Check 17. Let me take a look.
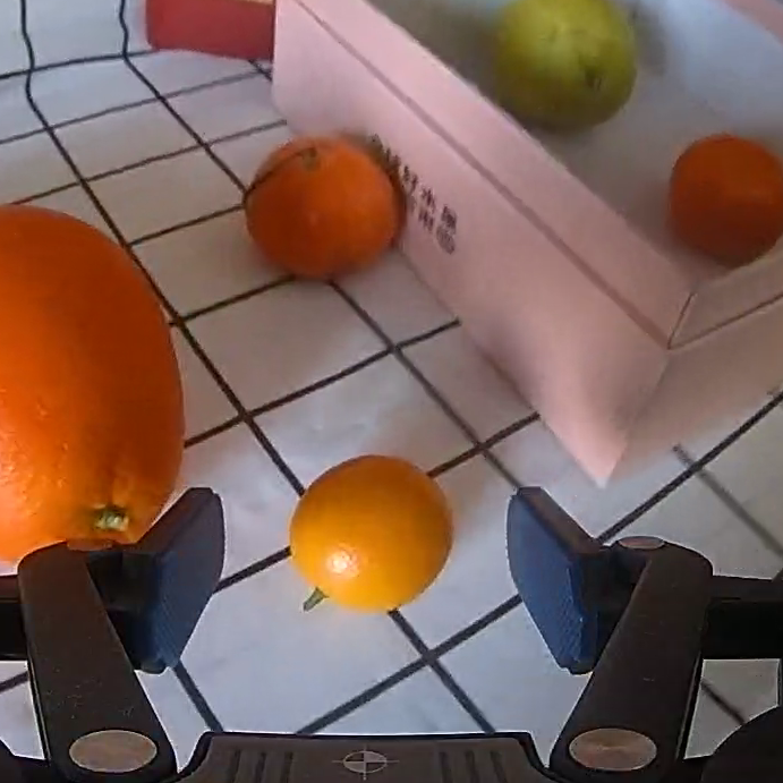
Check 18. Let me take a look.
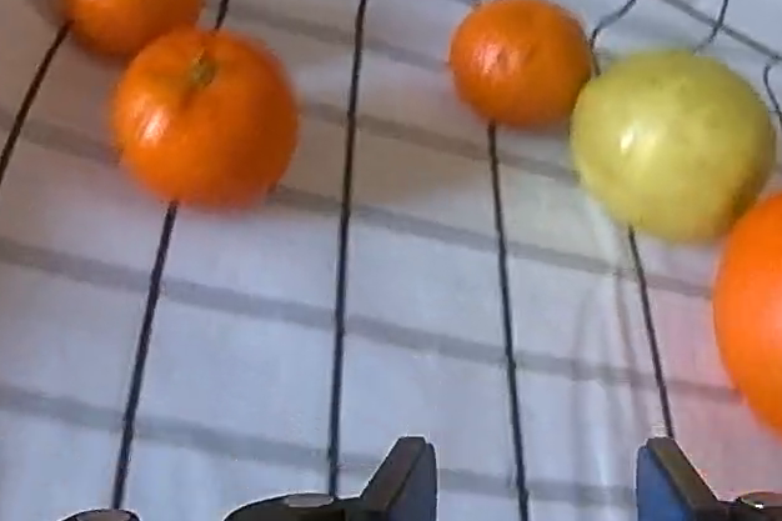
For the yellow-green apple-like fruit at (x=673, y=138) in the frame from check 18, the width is 2.4 in.
